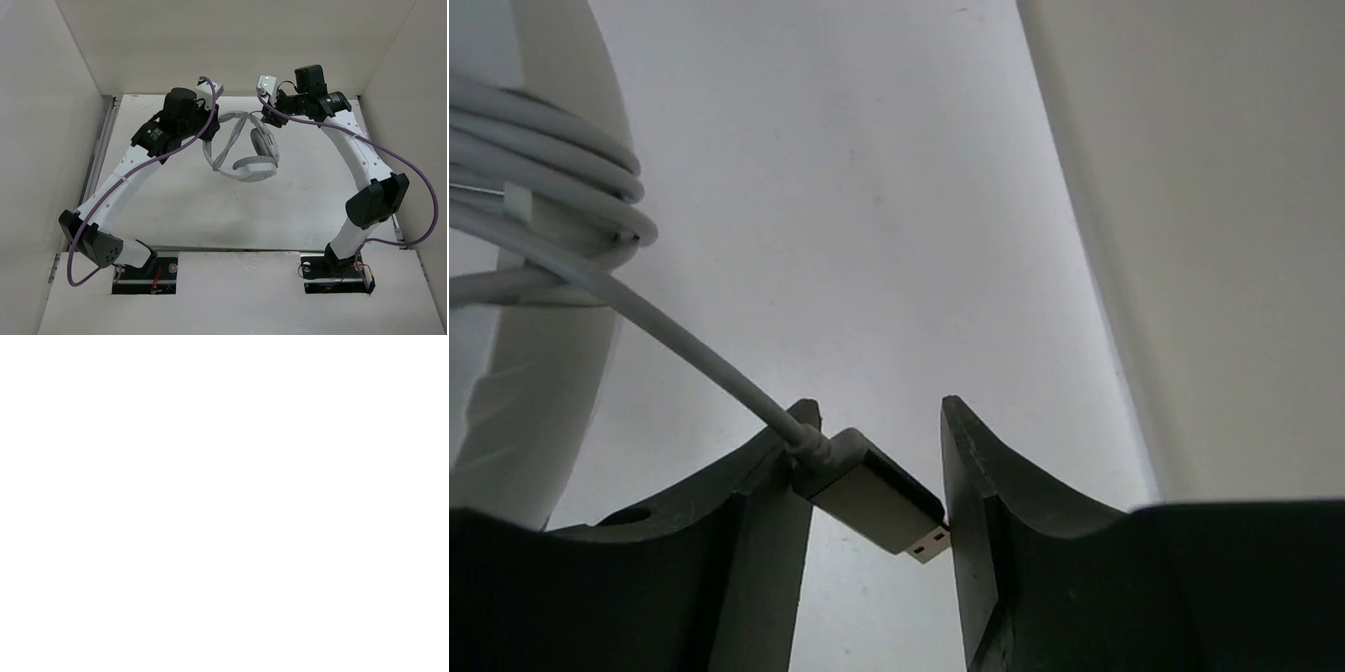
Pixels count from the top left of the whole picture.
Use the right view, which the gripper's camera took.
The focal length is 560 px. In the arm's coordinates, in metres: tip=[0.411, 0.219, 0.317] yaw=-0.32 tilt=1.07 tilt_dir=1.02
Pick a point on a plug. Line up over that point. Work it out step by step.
Plug: at (870, 493)
Where the gripper would land: (746, 419)
Offset right in the image ≈ -0.012 m (measured in the arm's xy plane; from this camera angle, the point appears right of the landing spot)
Offset up in the image ≈ -0.019 m
Image right, in the arm's axes = (cos(yaw), sin(yaw)) = (cos(-0.32), sin(-0.32)) = (0.949, -0.315)
Image up, in the arm's axes = (-sin(yaw), cos(yaw)) = (0.315, 0.949)
Move = offset right * image right + offset up * image up = -0.012 * (0.949, -0.315) + (-0.019) * (0.315, 0.949) = (-0.017, -0.014) m
New position = tip + move = (0.411, 0.219) + (-0.017, -0.014) = (0.394, 0.205) m
Length of the move = sqrt((-0.017)^2 + (-0.014)^2) = 0.022 m
Lined up already (within 0.02 m)? 0.022 >= 0.02, so no
